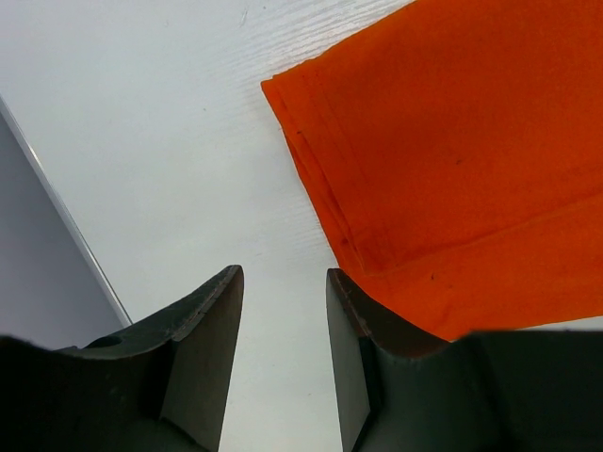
With respect to the gripper, is the orange cloth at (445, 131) located on the left or on the right?
[A] left [B] right
Answer: B
How much approach distance remains between the fingertips and the orange cloth?
[A] 0.088 m [B] 0.142 m
Answer: A
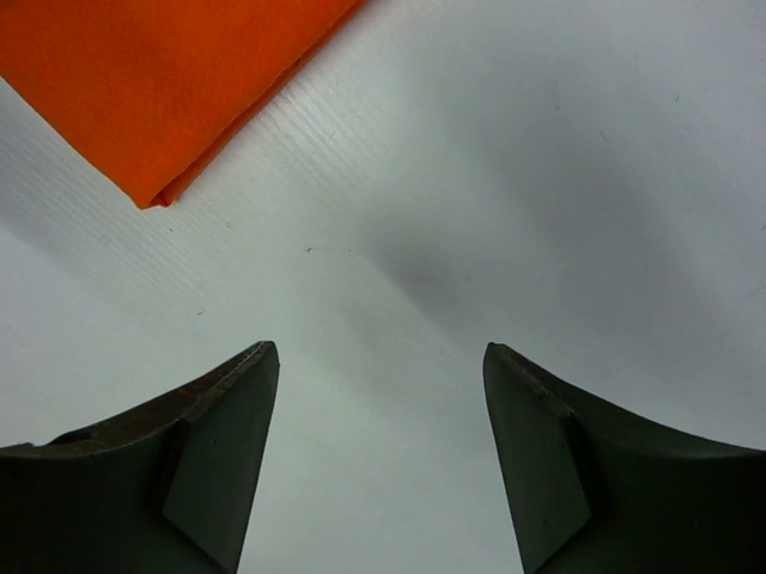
With respect to the gripper, is the orange cloth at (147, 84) located on the left or on the right?
[A] left [B] right
Answer: A
How much approach distance remains between the fingertips and the orange cloth?
[A] 0.017 m [B] 0.047 m [C] 0.028 m [D] 0.077 m
Answer: D
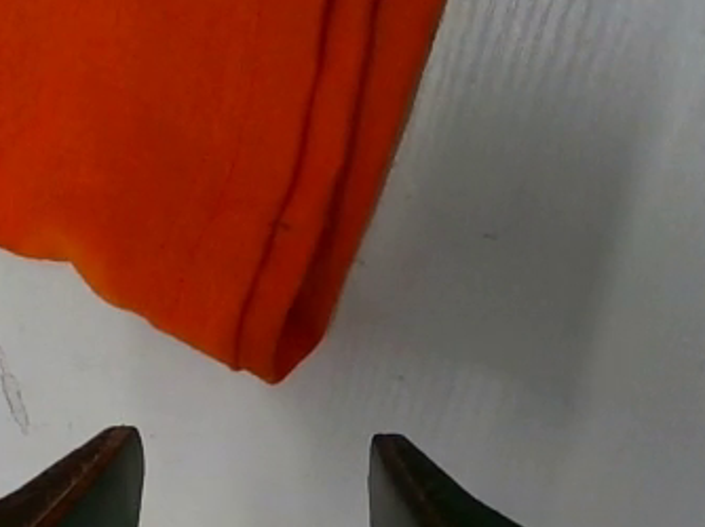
With respect to the gripper, is the orange cloth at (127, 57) located on the left or on the right?
[A] left [B] right
Answer: A
How much approach distance remains between the fingertips and the orange cloth?
[A] 0.042 m [B] 0.073 m
Answer: B
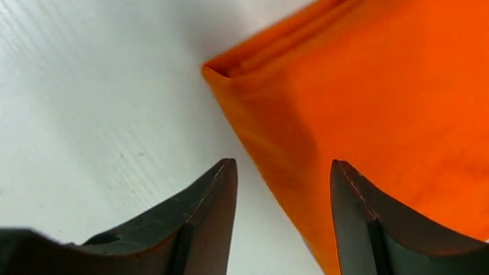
With respect to the gripper, is the orange cloth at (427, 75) located on the left or on the right?
[A] left [B] right
Answer: B
How much approach distance remains between the fingertips and the orange cloth?
[A] 0.056 m [B] 0.081 m [C] 0.027 m [D] 0.039 m
Answer: A
